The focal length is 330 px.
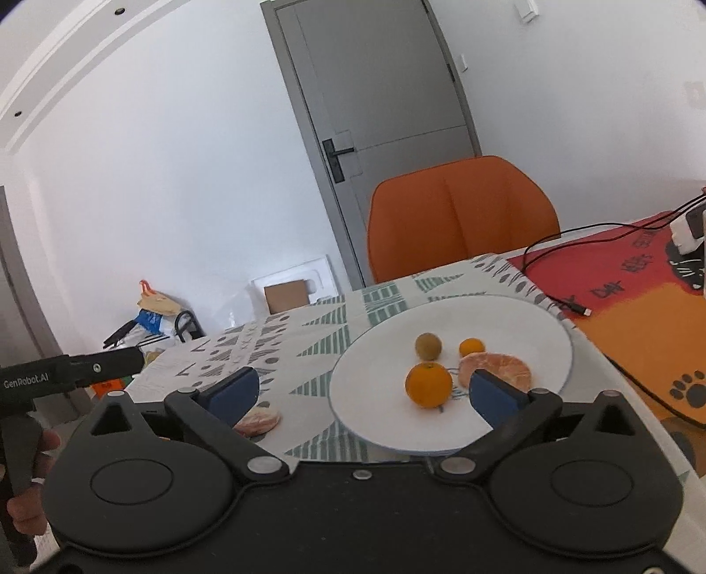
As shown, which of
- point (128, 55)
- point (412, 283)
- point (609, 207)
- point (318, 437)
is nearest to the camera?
point (318, 437)

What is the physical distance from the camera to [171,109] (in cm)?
145.2

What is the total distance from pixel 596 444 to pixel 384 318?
1.251 feet

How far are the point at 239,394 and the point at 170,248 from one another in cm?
198.6

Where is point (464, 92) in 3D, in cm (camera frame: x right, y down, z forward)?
(53.6, -104.7, 144.9)

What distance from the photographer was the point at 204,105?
146.2 cm

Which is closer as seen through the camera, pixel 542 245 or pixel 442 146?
pixel 542 245

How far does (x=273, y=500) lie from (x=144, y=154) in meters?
2.143

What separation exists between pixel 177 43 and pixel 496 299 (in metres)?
2.171

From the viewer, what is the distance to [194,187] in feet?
5.313

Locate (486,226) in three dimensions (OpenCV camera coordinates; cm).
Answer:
(30.5, -16.2, 76.7)

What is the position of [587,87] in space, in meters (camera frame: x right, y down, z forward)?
(0.612, -0.557, 0.610)

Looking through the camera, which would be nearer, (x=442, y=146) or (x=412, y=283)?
(x=412, y=283)

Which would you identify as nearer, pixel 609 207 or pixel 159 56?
pixel 609 207

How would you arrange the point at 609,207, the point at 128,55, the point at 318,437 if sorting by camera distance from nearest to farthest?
the point at 318,437 → the point at 609,207 → the point at 128,55

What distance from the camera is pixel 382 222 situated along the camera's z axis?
744mm

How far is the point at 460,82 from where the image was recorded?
142.3 cm

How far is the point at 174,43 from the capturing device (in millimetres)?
1296

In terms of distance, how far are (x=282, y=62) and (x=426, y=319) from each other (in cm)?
168.7

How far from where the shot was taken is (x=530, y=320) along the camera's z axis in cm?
27.4

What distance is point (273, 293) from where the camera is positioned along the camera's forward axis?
178.5 cm

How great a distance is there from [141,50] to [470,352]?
2.390m

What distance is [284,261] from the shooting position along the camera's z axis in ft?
5.833
